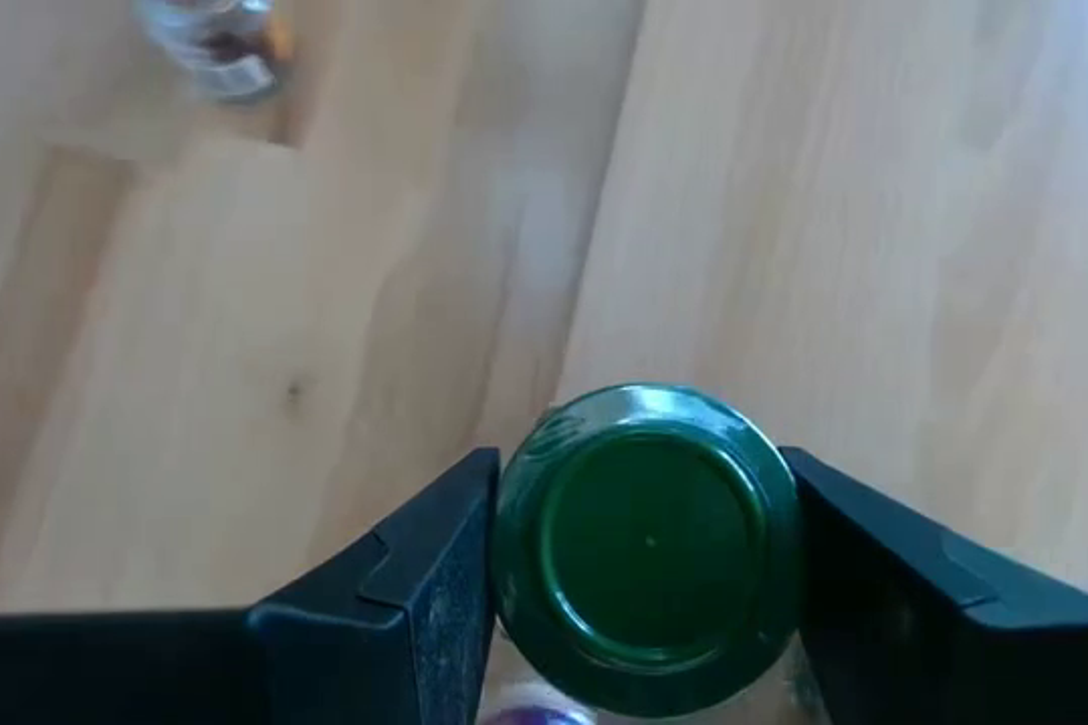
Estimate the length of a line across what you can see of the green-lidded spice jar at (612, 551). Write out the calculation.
True size ≈ 4.1 cm
Edge pixels: (493, 551), (800, 551)
Size in pixels = 800 − 493 = 307 px
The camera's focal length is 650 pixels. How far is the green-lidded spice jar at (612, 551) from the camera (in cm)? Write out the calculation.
Depth = focal length × true size / size in pixels = 650 × 4.1 / 307 = 8.7 cm
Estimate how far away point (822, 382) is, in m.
0.215
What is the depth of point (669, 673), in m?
0.083
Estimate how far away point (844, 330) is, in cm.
21.9
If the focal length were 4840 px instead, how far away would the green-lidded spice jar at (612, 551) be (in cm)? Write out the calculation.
Depth = focal length × true size / size in pixels = 4840 × 4.1 / 307 = 64.6 cm
